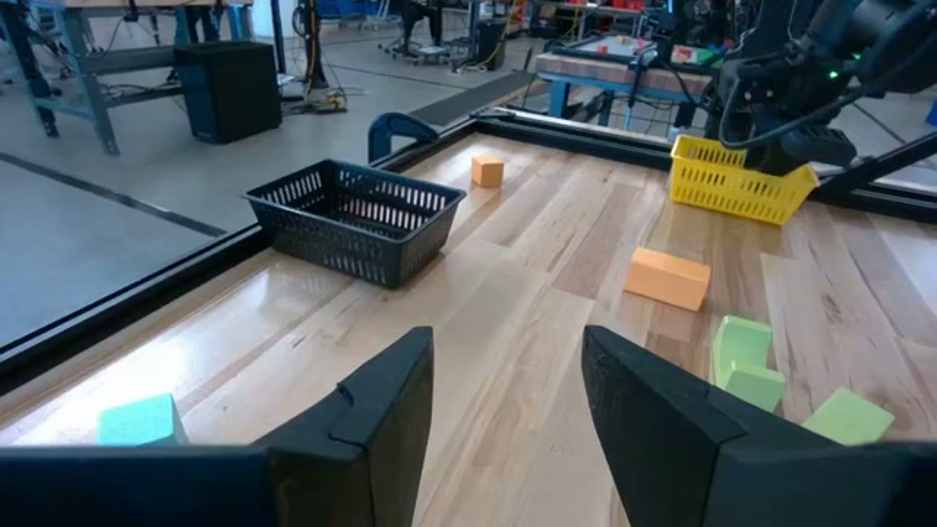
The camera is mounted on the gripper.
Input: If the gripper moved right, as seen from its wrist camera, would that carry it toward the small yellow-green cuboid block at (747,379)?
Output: yes
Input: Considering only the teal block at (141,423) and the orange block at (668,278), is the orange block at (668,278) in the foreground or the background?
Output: the background
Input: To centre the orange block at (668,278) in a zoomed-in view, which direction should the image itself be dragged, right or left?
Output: left
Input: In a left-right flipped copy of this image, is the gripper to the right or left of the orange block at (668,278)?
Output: right
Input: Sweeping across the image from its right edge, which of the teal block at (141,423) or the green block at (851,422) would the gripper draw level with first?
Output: the green block
